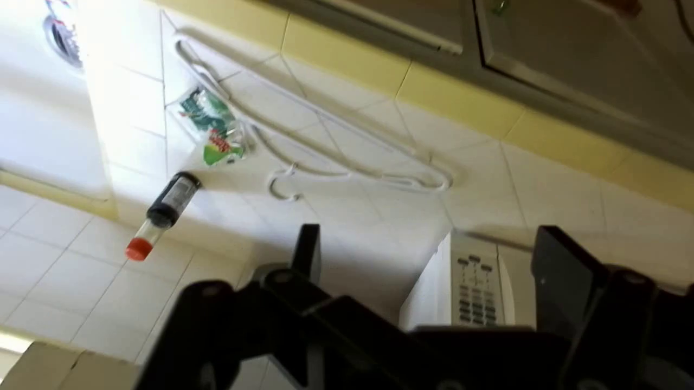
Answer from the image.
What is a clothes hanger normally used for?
It is used for hanging up clothes.
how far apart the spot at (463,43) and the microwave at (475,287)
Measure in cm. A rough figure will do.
36 cm
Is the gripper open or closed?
The gripper is open.
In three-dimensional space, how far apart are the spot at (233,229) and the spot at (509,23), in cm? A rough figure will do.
63 cm
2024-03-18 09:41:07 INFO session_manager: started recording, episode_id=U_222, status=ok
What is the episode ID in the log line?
U_222
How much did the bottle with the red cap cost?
Can't tell from the photo.
